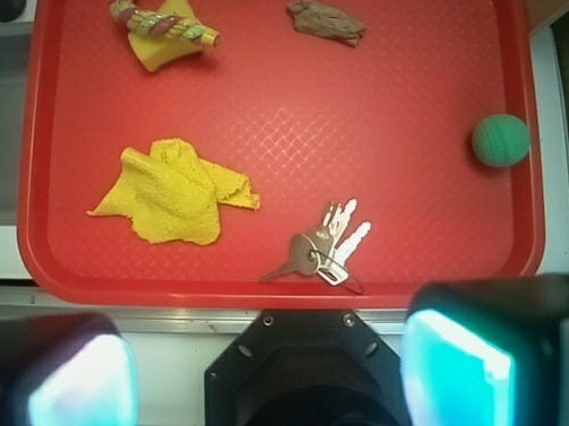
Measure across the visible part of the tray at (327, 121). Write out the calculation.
Actual size ≈ 39.9 cm
Edge pixels: (25, 123), (535, 123)
Apparent size = 535 − 25 = 510 px
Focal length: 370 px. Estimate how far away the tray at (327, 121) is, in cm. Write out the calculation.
Depth = focal length × actual size ÷ apparent size = 370 × 39.9 ÷ 510 = 28.9 cm
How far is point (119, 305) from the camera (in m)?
0.27
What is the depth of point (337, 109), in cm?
29.4
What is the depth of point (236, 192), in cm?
28.3
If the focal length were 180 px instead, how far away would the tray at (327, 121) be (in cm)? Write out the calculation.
Depth = focal length × actual size ÷ apparent size = 180 × 39.9 ÷ 510 = 14.1 cm
